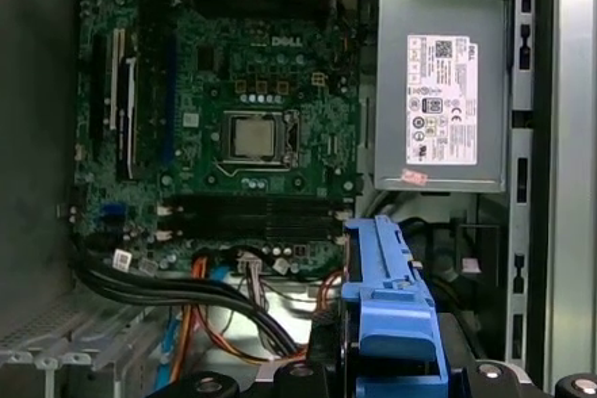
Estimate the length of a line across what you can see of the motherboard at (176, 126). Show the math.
Real span ≈ 24.3 cm
Opposite edges: (78, 123), (359, 134)
Apparent span = √((359 − 78)² + (134 − 123)²) = 281 px
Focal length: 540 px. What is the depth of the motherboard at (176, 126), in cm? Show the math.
Depth = focal length × real span / apparent span = 540 × 24.3 / 281 = 46.7 cm
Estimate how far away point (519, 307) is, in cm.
31.1
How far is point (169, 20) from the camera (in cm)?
44.8
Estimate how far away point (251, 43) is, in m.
0.462
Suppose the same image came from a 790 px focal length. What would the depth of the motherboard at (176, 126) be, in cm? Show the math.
Depth = focal length × real span / apparent span = 790 × 24.3 / 281 = 68.3 cm
